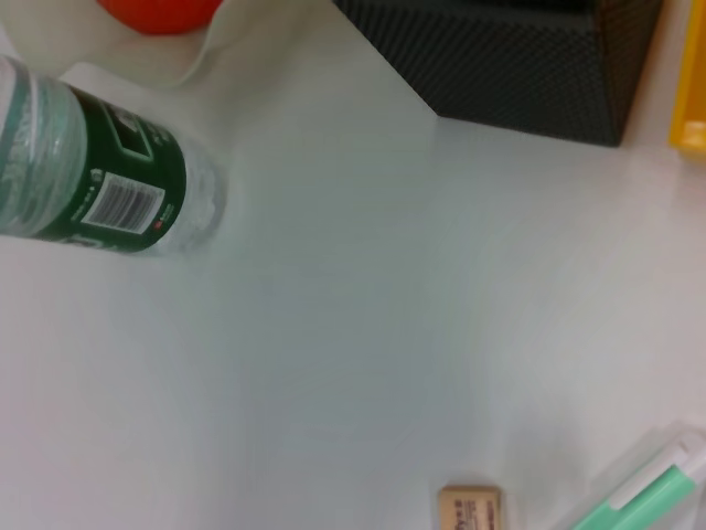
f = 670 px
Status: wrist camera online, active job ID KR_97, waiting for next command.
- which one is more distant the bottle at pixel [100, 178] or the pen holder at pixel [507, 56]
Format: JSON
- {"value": "bottle"}
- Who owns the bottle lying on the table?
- I can't tell from the photo who owns the bottle.
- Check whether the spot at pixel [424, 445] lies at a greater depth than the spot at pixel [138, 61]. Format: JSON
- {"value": false}
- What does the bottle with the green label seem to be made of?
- It seems to be made of clear plastic.
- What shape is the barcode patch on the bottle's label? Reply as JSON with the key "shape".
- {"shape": "rectangle"}
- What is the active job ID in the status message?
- The active job ID is KR_97.
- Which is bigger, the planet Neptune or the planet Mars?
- Neptune is much bigger than Mars.
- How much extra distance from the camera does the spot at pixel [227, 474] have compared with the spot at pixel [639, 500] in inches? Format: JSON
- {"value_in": 3.0}
